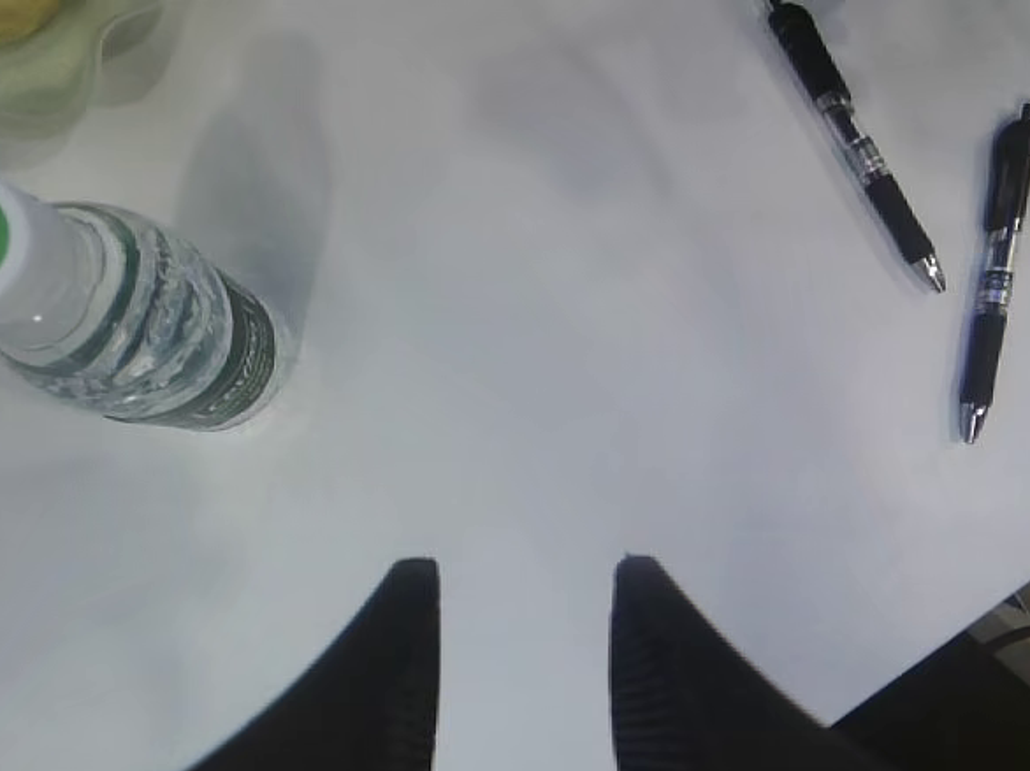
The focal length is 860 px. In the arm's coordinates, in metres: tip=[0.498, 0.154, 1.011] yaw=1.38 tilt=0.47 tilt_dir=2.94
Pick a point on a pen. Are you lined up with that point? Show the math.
Pen: at (1018, 141)
Going straight down, the gripper lands at: (512, 525)
Offset right in the image ≈ 0.212 m
Offset up in the image ≈ 0.164 m
Image right, in the arm's axes = (cos(yaw), sin(yaw)) = (cos(1.38), sin(1.38)) = (0.190, 0.982)
Image up, in the arm's axes = (-sin(yaw), cos(yaw)) = (-0.982, 0.190)
Move = offset right × image right + offset up × image up = 0.212 × (0.190, 0.982) + 0.164 × (-0.982, 0.190) = (-0.121, 0.239) m
Goal = tip + move = (0.498, 0.154) + (-0.121, 0.239) = (0.377, 0.393) m
Length of the move = √((-0.121)² + 0.239²) = 0.268 m
Lined up (within 0.02 m)? 0.268 ≥ 0.02, so no
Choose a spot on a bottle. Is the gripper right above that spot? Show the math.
Bottle: at (95, 302)
Going straight down, the gripper lands at: (512, 525)
Offset right in the image ≈ -0.109 m
Offset up in the image ≈ 0.063 m
Image right, in the arm's axes = (cos(yaw), sin(yaw)) = (cos(1.38), sin(1.38)) = (0.190, 0.982)
Image up, in the arm's axes = (-sin(yaw), cos(yaw)) = (-0.982, 0.190)
Move = offset right × image right + offset up × image up = -0.109 × (0.190, 0.982) + 0.063 × (-0.982, 0.190) = (-0.083, -0.095) m
Goal = tip + move = (0.498, 0.154) + (-0.083, -0.095) = (0.415, 0.059) m
Length of the move = √((-0.083)² + (-0.095)²) = 0.126 m
Lined up (within 0.02 m)? 0.126 ≥ 0.02, so no
